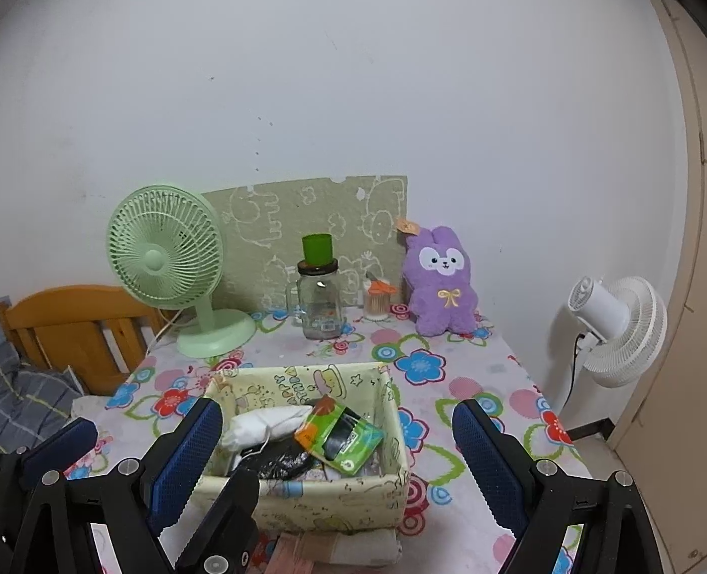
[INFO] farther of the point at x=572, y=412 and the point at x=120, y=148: the point at x=572, y=412
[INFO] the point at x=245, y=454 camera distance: 0.25 m
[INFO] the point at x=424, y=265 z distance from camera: 0.57 m
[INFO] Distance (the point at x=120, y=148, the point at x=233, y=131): 0.29 m
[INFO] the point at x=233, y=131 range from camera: 0.54 m
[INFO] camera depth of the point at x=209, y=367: 0.49 m
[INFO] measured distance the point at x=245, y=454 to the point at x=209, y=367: 0.28 m
